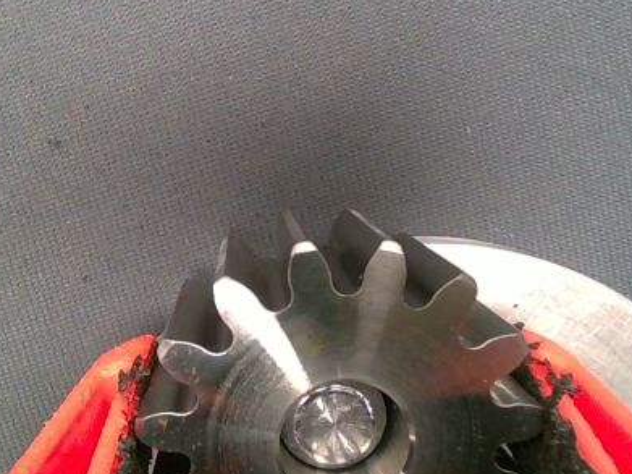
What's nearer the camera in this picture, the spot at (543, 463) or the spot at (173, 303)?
the spot at (543, 463)

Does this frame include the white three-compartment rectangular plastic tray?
nope

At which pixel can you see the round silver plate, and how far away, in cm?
(629, 351), 11 cm

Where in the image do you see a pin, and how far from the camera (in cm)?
(337, 431), 8 cm

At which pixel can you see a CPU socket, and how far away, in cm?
There isn't a CPU socket in this view.

